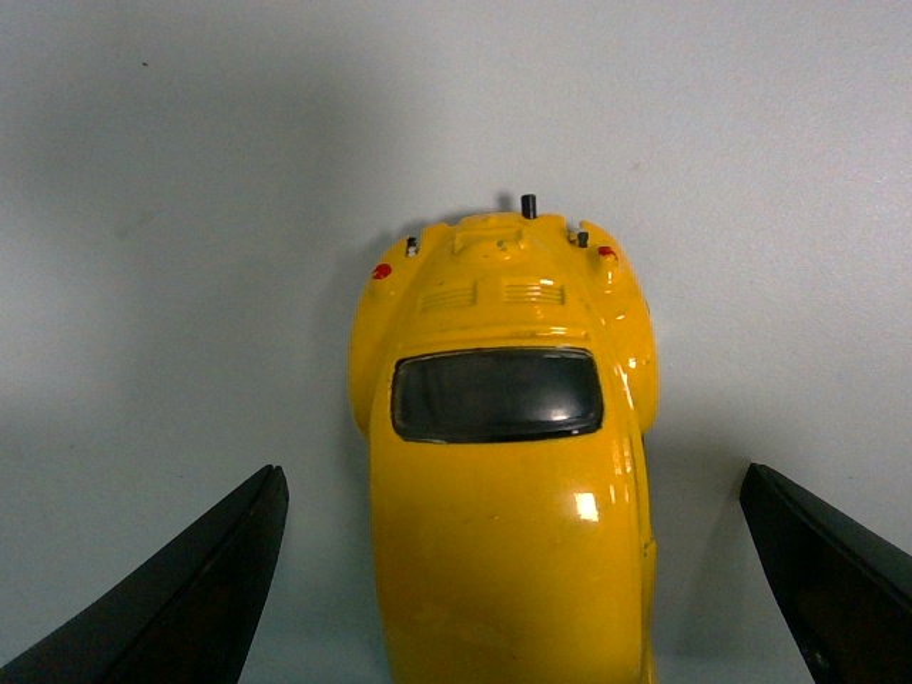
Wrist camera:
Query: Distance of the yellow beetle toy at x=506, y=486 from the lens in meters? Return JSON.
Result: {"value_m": 0.070}
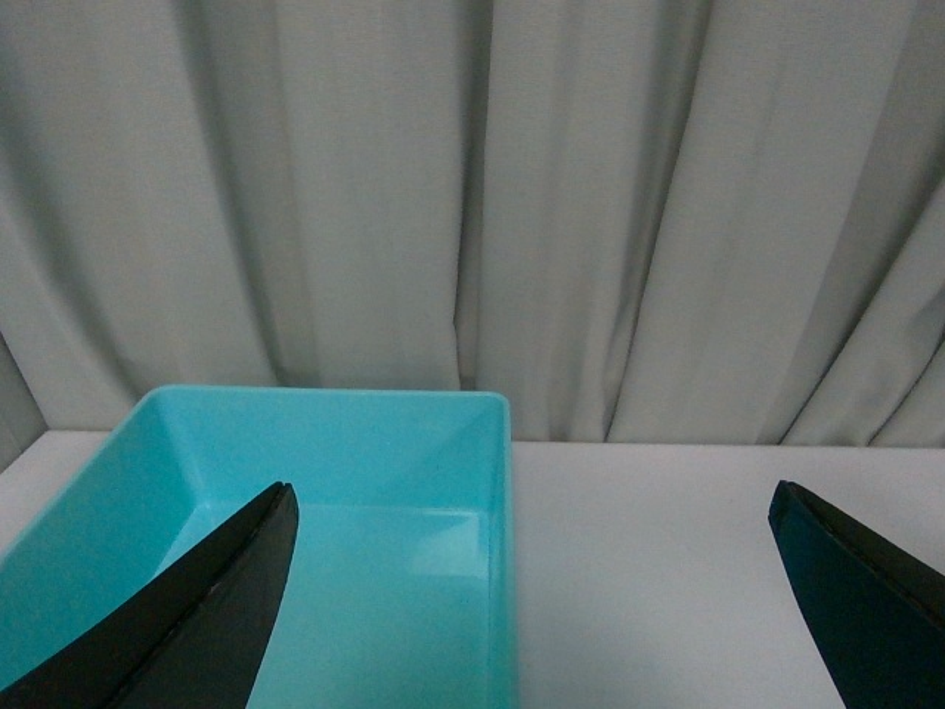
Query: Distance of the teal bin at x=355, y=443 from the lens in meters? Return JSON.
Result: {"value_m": 0.412}
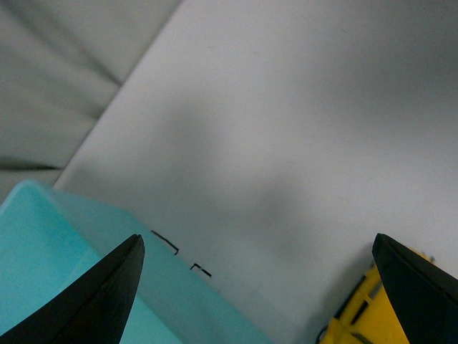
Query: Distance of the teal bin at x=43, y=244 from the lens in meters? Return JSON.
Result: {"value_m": 0.228}
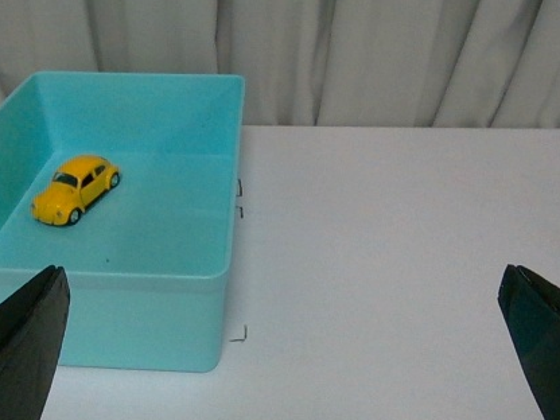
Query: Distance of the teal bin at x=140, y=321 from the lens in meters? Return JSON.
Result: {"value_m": 0.335}
